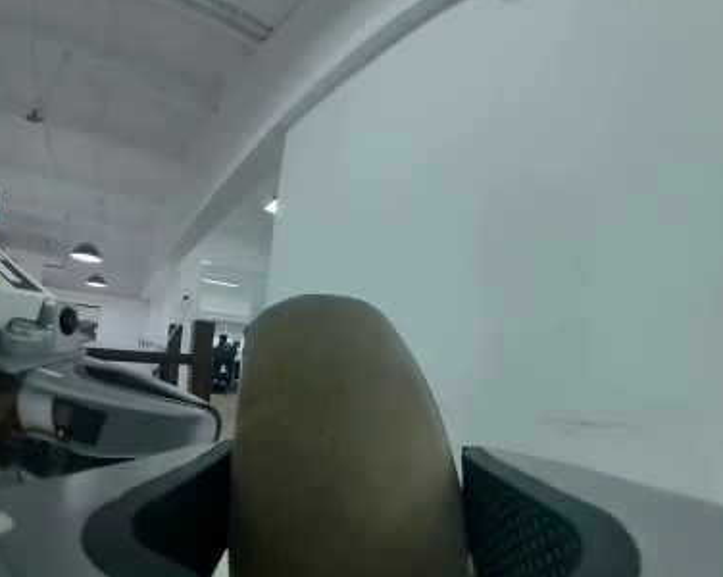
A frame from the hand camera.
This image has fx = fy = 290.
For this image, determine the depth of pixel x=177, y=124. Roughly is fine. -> 9 ft
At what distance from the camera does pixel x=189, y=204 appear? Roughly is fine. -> 8 ft
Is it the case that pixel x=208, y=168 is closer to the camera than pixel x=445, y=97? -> no
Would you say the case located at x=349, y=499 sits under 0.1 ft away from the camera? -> no
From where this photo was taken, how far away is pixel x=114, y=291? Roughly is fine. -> 15 ft
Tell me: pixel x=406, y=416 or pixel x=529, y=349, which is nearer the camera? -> pixel x=406, y=416
